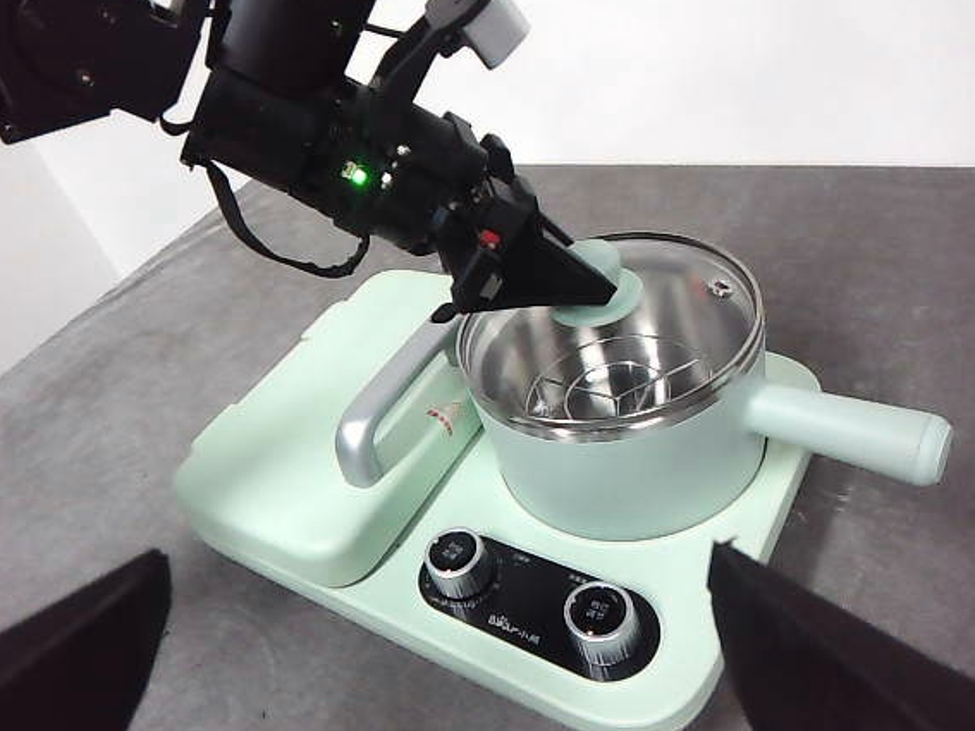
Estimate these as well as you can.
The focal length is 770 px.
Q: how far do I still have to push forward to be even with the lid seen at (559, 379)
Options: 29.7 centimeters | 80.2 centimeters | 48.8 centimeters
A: 29.7 centimeters
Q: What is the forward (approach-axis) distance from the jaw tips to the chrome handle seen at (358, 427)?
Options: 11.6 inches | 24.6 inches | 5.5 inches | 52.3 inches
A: 11.6 inches
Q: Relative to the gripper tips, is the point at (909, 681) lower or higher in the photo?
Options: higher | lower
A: lower
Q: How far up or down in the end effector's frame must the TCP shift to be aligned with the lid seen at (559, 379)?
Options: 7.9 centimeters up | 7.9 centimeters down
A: 7.9 centimeters down
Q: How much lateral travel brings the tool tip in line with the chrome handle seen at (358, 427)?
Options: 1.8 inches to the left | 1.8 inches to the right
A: 1.8 inches to the left
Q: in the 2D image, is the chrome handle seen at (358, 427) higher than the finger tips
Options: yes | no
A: yes
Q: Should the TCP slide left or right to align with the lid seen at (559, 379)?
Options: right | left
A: right
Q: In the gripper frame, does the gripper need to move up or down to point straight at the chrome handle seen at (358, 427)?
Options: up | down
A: down
